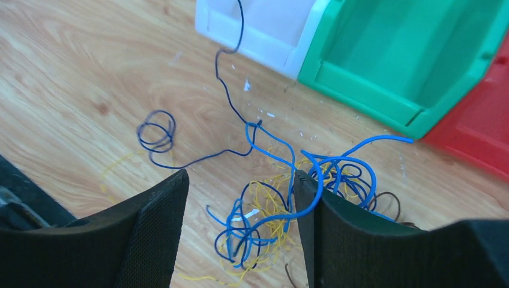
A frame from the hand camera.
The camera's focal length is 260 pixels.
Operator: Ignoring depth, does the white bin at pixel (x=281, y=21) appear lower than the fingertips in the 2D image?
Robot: No
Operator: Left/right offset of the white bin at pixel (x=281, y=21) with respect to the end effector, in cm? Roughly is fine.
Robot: 4 cm to the right
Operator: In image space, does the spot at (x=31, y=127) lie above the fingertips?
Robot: Yes
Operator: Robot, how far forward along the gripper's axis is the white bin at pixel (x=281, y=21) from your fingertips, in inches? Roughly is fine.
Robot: Approximately 8 in
